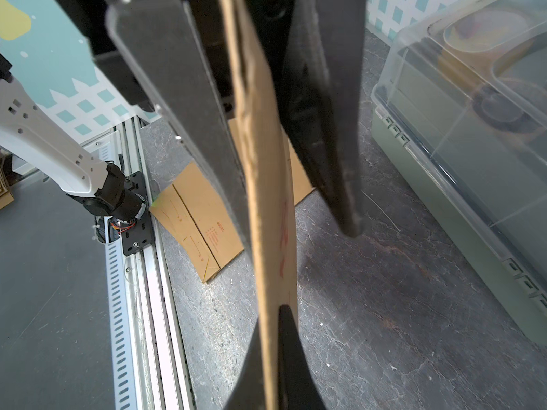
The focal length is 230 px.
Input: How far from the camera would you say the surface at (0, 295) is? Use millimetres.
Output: around 534 mm
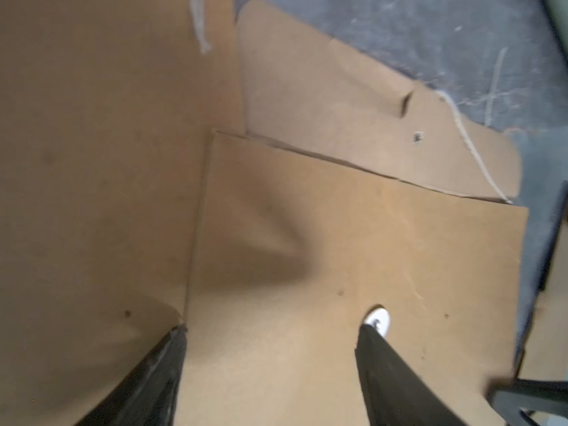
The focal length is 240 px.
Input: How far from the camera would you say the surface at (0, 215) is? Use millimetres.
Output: around 62 mm
